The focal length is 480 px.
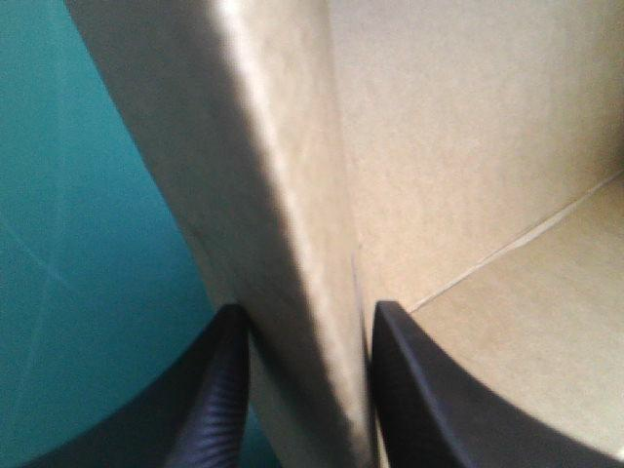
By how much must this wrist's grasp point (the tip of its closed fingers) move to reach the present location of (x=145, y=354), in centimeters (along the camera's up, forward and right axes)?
(-6.3, 19.6, -10.7)

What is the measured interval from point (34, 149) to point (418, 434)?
1.057 ft

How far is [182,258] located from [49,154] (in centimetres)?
11.1

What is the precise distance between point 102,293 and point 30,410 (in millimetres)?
81

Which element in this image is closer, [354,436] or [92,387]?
[354,436]

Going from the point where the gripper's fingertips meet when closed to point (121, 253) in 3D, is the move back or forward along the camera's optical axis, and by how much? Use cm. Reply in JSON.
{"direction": "forward", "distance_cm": 20.1}

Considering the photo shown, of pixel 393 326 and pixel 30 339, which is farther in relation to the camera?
pixel 30 339

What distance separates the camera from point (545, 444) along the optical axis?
6.2 centimetres

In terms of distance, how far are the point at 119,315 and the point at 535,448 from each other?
0.299m

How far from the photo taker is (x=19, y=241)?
0.313 meters

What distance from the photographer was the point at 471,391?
7.7cm

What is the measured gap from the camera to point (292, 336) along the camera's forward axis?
0.098m

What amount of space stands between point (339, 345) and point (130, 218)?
0.266 meters

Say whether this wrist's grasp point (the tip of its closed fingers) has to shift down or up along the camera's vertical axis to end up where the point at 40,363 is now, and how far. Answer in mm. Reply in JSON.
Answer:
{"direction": "down", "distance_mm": 65}

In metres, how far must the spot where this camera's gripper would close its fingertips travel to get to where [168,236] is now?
0.229

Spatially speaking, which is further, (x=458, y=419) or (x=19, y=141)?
(x=19, y=141)

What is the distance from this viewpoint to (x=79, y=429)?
1.001 ft

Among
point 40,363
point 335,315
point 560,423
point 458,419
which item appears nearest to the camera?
point 458,419

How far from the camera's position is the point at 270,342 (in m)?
0.113

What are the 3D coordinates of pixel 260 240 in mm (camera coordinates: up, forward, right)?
(-5, 85, -8)

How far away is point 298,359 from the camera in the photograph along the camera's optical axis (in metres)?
0.102

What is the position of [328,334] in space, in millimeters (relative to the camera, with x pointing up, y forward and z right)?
(-23, 88, 4)

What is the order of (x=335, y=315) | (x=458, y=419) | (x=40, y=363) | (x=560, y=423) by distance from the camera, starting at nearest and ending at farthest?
(x=458, y=419) < (x=335, y=315) < (x=560, y=423) < (x=40, y=363)

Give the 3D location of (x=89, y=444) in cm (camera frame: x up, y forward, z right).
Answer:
(-3.1, 6.4, -2.9)

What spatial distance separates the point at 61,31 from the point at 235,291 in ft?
0.979

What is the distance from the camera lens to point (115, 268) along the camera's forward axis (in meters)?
0.319

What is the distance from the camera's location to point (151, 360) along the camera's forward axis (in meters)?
0.316
